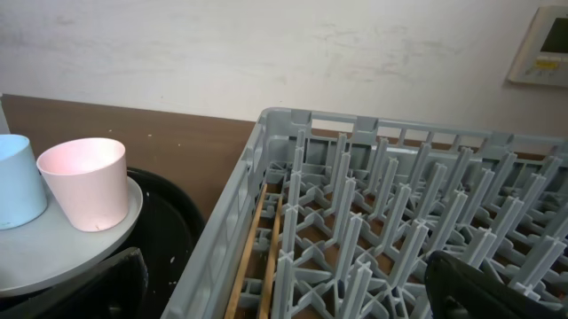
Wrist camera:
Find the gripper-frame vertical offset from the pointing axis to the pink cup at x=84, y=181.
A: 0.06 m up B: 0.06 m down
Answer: B
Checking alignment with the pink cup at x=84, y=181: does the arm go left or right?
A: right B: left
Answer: B
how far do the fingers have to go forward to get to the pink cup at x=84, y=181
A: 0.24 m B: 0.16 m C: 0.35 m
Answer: B
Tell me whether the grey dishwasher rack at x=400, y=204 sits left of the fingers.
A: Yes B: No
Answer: B
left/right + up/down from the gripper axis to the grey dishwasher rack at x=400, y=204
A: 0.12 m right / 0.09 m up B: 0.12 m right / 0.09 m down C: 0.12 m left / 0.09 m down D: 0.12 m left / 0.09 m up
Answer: B
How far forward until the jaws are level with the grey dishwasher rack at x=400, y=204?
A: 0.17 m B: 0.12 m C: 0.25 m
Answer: A
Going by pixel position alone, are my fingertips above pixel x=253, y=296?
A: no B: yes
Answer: B
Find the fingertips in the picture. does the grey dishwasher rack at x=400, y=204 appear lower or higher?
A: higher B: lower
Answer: A
